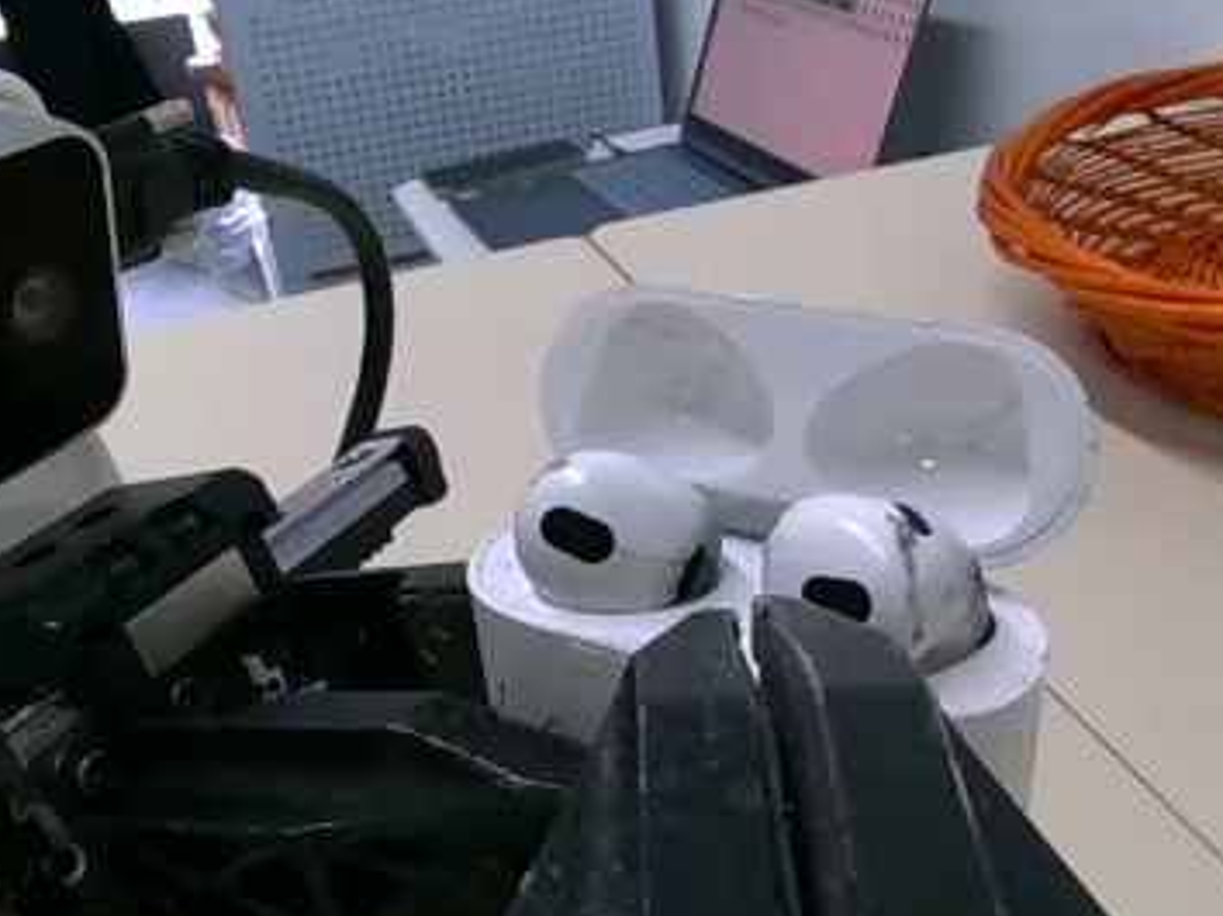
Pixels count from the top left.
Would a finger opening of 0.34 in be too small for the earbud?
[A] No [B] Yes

B

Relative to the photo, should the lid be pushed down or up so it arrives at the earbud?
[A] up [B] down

B

